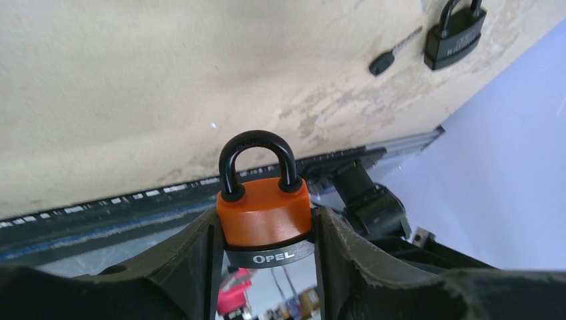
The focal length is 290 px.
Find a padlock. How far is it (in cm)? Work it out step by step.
Position in the image: (264, 205)
Opposite edges: (216, 210), (306, 187)
Span in pixels = √((306 − 216)² + (210 − 187)²) = 93 px
Physical span ≈ 4.1 cm
Distance = focal length × physical span / span in pixels = 290 × 4.1 / 93 = 12.8 cm
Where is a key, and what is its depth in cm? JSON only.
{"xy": [384, 60], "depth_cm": 29.4}
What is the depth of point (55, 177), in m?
0.23
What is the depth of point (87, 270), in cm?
39.8
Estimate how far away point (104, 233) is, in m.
0.33
